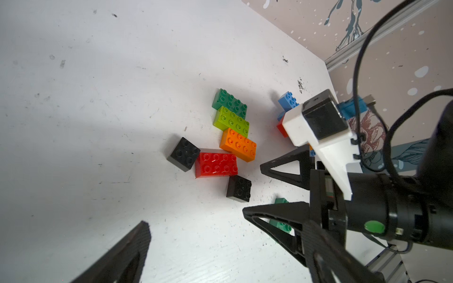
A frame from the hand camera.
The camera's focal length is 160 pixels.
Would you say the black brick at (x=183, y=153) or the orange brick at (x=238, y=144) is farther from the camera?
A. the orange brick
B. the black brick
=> A
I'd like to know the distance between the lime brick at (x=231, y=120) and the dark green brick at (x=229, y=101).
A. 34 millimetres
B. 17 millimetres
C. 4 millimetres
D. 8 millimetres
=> A
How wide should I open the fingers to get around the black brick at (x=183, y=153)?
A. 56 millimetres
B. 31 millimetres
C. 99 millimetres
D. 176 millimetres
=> B
